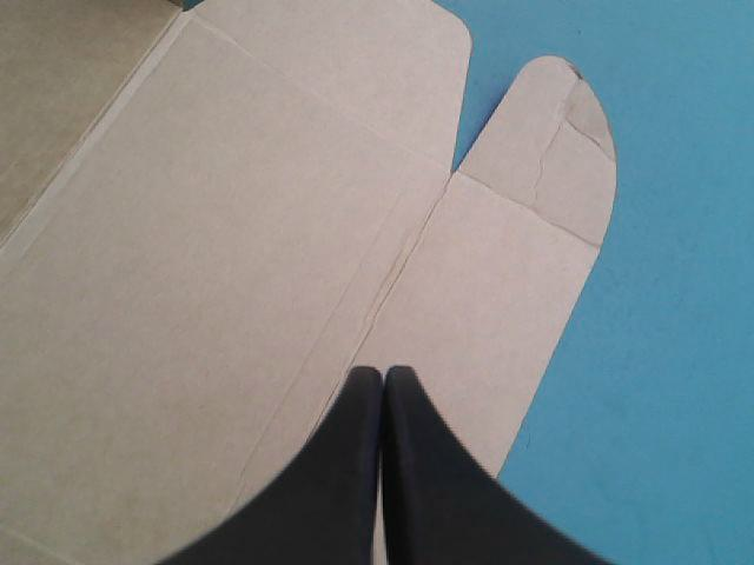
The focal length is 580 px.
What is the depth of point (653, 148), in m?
0.38
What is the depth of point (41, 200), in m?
0.31
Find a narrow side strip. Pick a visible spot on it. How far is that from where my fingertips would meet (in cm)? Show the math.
Where the fingertips would meet: at (381, 408), depth ≈ 12.2 cm
Narrow side strip: at (471, 306), depth ≈ 33.5 cm
Ahead = object depth - fingertip depth = 33.5 - 12.2 = 21.3 cm
Right of the fingertips ≈ 5.4 cm
Down from the fingertips ≈ -0.3 cm
Total distance = √(ahead² + right² + down²) = √(21.3² + 5.4² + (-0.3)²) = 22.0 cm
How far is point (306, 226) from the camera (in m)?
0.33
